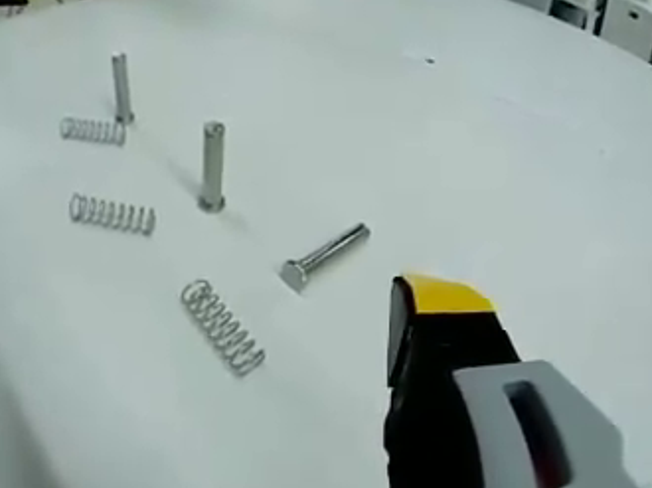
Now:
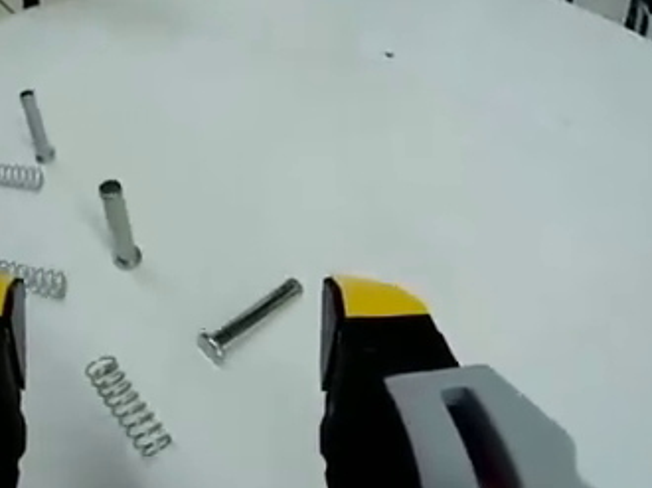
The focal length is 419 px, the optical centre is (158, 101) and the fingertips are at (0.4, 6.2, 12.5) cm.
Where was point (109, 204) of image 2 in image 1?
[210, 142]
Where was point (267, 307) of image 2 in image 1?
[341, 245]
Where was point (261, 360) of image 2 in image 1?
[338, 290]
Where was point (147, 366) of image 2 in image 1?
[236, 292]
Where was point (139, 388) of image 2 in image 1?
[231, 310]
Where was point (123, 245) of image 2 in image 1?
[211, 188]
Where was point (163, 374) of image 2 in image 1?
[251, 299]
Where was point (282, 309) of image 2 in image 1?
[352, 248]
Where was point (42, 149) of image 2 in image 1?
[123, 111]
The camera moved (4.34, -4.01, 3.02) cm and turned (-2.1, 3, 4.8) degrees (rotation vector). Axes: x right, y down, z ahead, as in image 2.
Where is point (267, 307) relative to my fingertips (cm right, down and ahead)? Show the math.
Match in image 1: (341, 245)
Lens distortion: too large to triangulate
Depth by eye ≈ 19.1 cm
Right of the camera ≈ 5.6 cm
Down from the camera ≈ 10.5 cm
Offset = (right, down, depth) - fingertips = (5.6, 10.5, 19.1) - (0.4, 6.2, 12.5) = (5.2, 4.3, 6.6) cm
Between the fingers? no
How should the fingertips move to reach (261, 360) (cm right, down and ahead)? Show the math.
Match in image 1: (338, 290)
Lens distortion: too large to triangulate
Depth by eye ≈ 17.0 cm
Right of the camera ≈ 5.0 cm
Down from the camera ≈ 12.5 cm
Offset = (right, down, depth) - fingertips = (5.0, 12.5, 17.0) - (0.4, 6.2, 12.5) = (4.6, 6.3, 4.5) cm
Between the fingers? no
